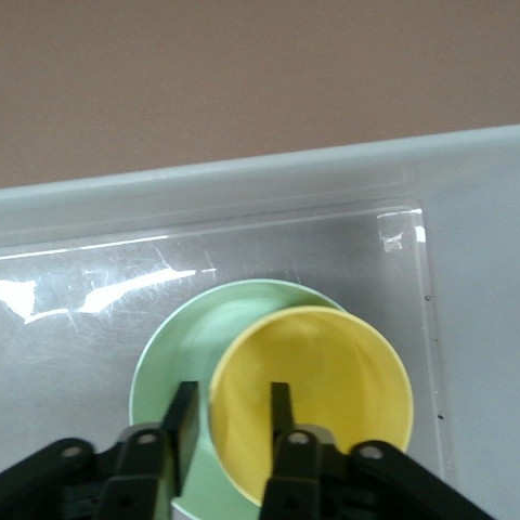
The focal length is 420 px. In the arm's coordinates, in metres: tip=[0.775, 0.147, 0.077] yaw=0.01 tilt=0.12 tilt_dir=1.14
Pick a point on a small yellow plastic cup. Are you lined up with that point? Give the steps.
Small yellow plastic cup: pixel (346, 374)
Going straight down, the gripper lands at: (232, 423)
Gap right in the image ≈ 0.052 m
Gap up in the image ≈ 0.011 m
Image right, in the arm's axes = (cos(yaw), sin(yaw)) = (cos(0.01), sin(0.01)) = (1.000, 0.010)
Image up, in the arm's axes = (-sin(yaw), cos(yaw)) = (-0.010, 1.000)
Move = gap right × image right + gap up × image up = 0.052 × (1.000, 0.010) + 0.011 × (-0.010, 1.000) = (0.052, 0.012) m
New position = tip + move = (0.775, 0.147) + (0.052, 0.012) = (0.827, 0.159) m
Length of the move = √(0.052² + 0.012²) = 0.053 m
Lined up (within 0.02 m)? 0.053 ≥ 0.02, so no
